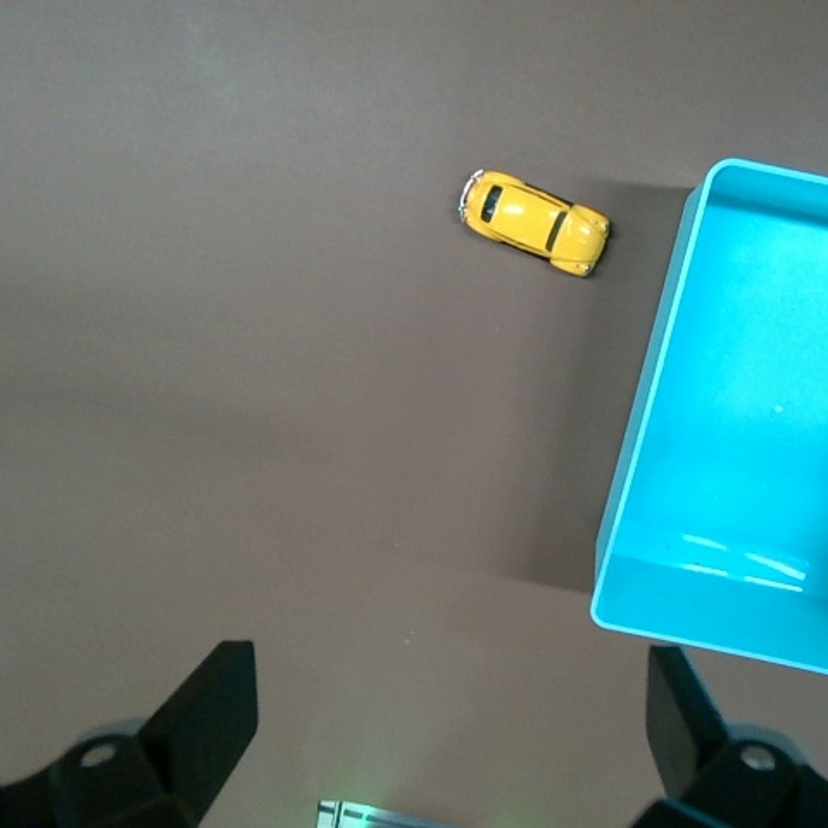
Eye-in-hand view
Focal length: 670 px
the yellow beetle car @ 504,207 span across:
0.045 meters
the yellow beetle car @ 504,207 major axis length:
0.109 meters
the yellow beetle car @ 504,207 distance from lens:
0.473 meters
